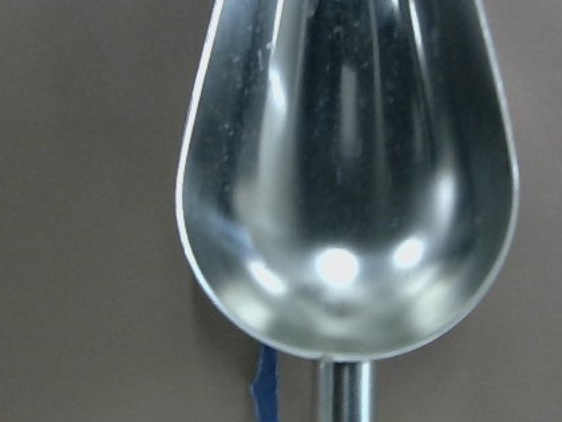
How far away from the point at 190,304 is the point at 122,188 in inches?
2.03

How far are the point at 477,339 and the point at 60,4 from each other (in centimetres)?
20.4

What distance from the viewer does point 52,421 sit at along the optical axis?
0.249 metres

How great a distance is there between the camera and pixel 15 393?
250mm

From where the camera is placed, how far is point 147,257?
0.243 metres

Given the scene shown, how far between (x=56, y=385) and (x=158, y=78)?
0.124 metres

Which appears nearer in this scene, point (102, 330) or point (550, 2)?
point (550, 2)

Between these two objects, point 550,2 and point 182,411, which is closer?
point 550,2

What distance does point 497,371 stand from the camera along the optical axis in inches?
9.06

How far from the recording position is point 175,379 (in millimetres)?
243

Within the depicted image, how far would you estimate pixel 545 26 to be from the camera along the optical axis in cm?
22.2

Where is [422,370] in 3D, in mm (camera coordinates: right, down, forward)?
(53, 60, 233)

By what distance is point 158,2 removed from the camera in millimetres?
238

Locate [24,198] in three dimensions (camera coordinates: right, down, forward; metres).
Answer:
(-0.098, -0.005, 0.247)

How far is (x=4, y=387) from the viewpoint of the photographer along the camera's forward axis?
0.822 ft

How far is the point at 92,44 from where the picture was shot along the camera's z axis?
0.793ft

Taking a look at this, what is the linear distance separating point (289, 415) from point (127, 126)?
0.414 feet

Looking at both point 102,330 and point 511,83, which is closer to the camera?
point 511,83

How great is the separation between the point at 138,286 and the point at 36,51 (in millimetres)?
99

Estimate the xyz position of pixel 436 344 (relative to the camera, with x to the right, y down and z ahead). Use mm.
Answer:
(59, 50, 232)

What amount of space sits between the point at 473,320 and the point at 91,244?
148mm
